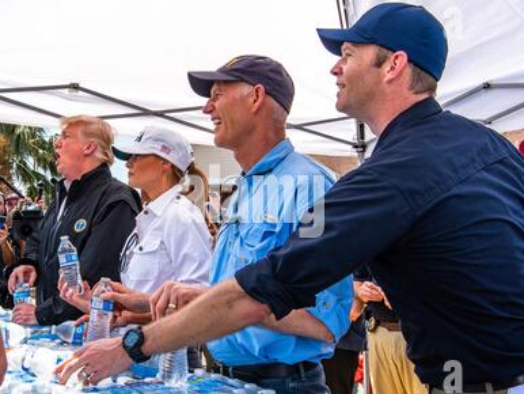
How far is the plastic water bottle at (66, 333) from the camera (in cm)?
251.3
